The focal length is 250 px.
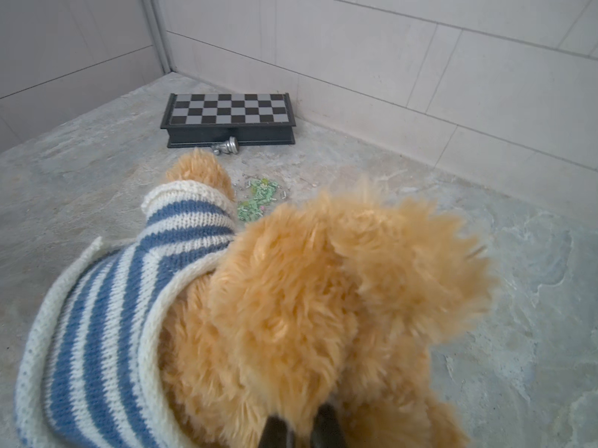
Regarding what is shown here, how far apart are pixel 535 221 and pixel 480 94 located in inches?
8.70

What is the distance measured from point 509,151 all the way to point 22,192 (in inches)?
32.01

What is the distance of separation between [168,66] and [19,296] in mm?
650

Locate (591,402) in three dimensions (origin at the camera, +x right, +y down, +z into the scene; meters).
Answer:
(0.322, 0.183, 0.269)

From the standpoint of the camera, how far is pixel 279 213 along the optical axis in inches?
3.73

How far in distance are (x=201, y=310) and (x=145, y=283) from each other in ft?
0.103

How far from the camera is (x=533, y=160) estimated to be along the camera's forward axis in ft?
1.468

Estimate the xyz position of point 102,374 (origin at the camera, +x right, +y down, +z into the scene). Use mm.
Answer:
(-76, 54, 92)

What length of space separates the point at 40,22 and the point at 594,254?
104.3 cm

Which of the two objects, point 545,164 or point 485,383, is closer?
point 485,383

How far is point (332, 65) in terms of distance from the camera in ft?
1.716

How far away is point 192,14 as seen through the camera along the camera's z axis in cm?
60.8

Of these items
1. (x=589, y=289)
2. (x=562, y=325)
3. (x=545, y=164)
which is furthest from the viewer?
(x=545, y=164)

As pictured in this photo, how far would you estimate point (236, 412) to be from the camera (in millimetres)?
87

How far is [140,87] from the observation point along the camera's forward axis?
631mm

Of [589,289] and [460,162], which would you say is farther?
[460,162]

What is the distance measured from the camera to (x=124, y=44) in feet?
2.069

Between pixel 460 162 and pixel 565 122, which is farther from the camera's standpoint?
pixel 460 162

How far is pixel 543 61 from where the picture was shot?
0.380 meters

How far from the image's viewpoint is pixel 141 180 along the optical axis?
1.422 ft

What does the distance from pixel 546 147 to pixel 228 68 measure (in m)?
0.666

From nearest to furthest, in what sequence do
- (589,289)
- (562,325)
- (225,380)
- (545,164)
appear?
(225,380) → (562,325) → (589,289) → (545,164)

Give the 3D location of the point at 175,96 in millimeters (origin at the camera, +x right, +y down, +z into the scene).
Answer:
(-257, -247, 540)
